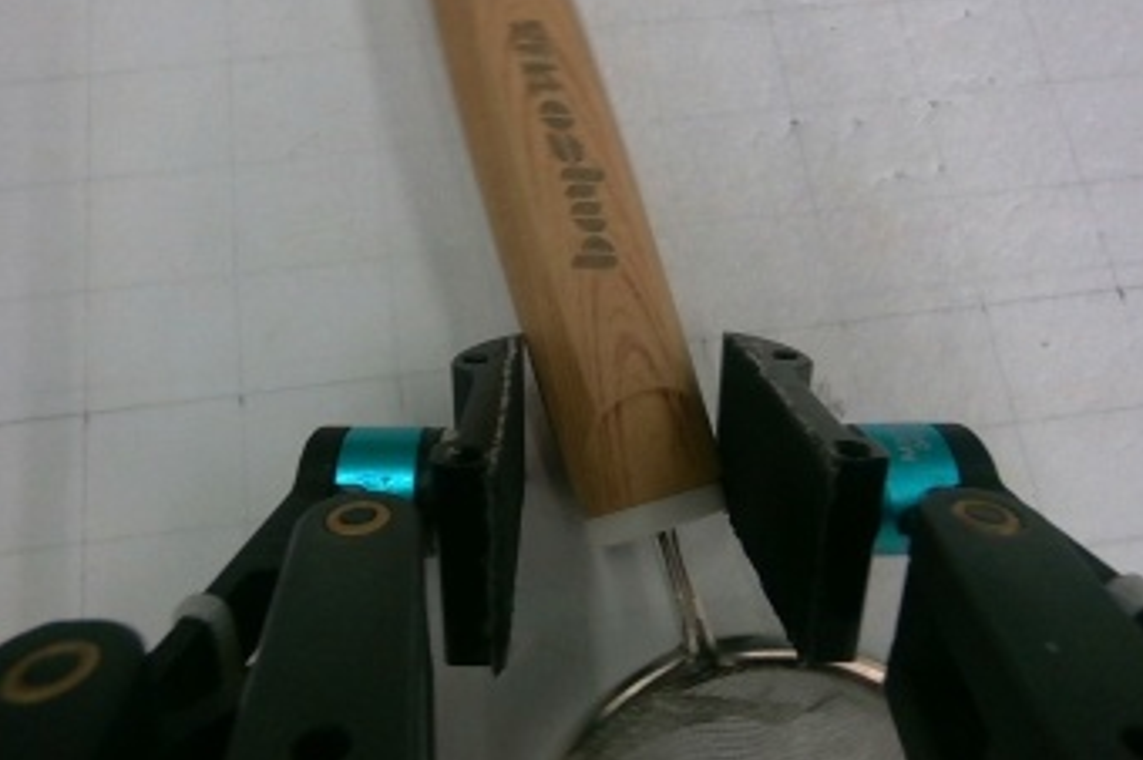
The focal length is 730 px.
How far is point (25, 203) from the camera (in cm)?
11.9
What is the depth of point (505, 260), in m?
0.099
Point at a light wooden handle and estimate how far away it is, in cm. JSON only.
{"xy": [586, 240], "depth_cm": 8.9}
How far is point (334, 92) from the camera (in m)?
0.125
